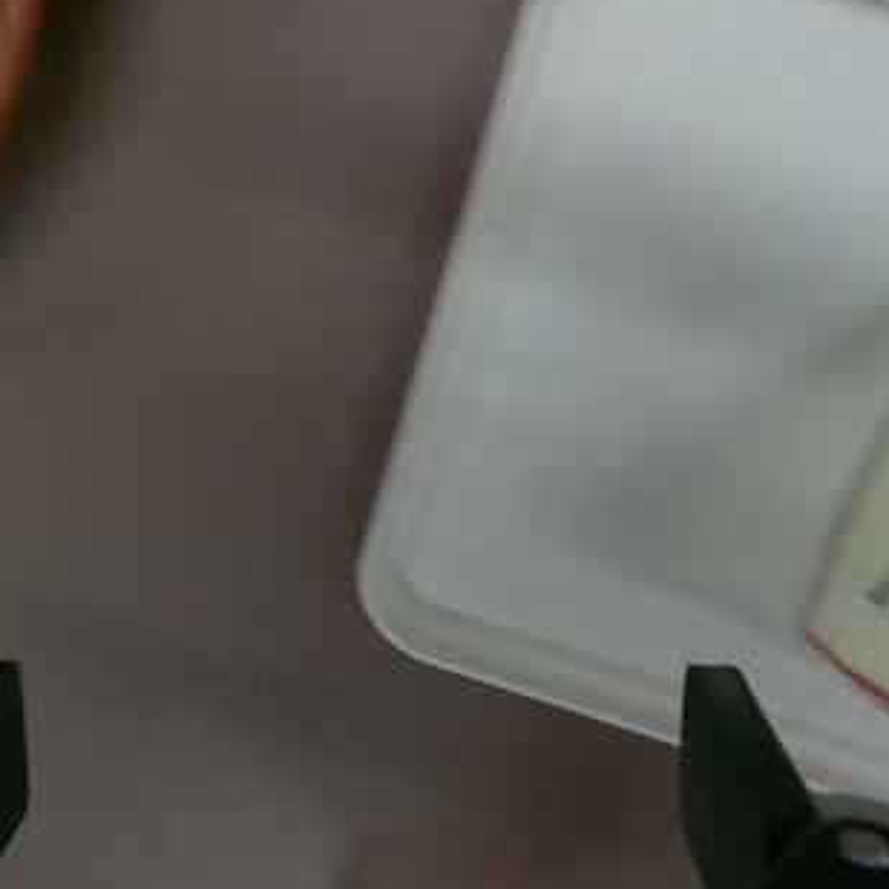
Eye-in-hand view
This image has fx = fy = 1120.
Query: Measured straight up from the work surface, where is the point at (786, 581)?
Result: 0mm
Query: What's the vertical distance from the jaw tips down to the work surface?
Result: 216mm
